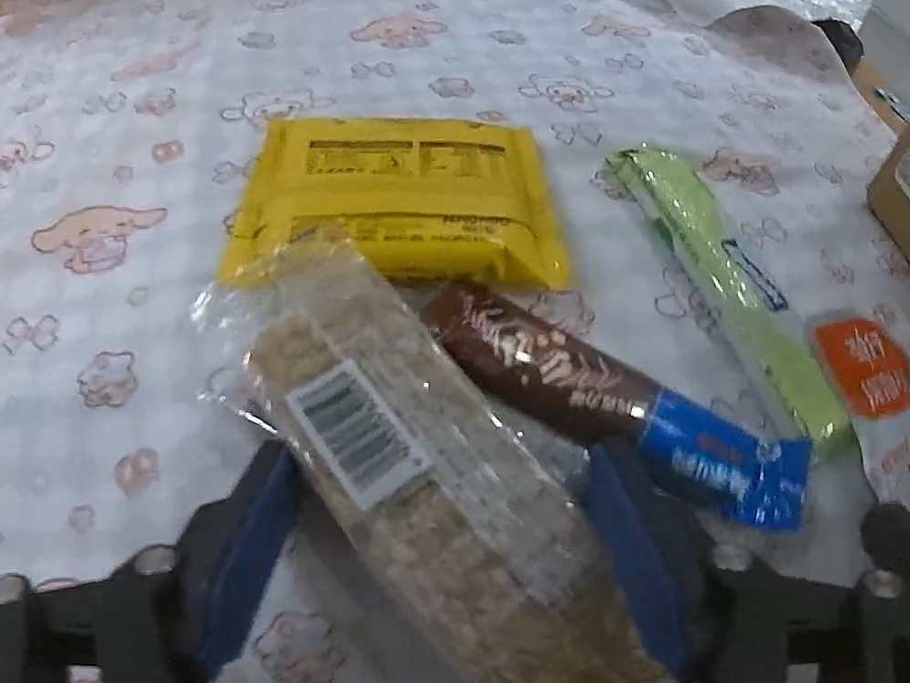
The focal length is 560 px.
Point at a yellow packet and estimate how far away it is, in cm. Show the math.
Location: (436, 198)
Edges: (244, 199), (550, 204)
Span in the image = sqrt((550 - 244)^2 + (204 - 199)^2) = 306 px
Physical span ≈ 9.7 cm
Depth = focal length * physical span / span in the image = 560 * 9.7 / 306 = 17.8 cm
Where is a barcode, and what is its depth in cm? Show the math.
Location: (376, 457)
Edges: (325, 454), (388, 409)
Span in the image = sqrt((388 - 325)^2 + (454 - 409)^2) = 77 px
Physical span ≈ 1.7 cm
Depth = focal length * physical span / span in the image = 560 * 1.7 / 77 = 12.4 cm
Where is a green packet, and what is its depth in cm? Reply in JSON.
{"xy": [760, 326], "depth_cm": 15.1}
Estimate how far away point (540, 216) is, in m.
0.17
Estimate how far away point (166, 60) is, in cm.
24.2
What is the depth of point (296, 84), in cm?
23.1
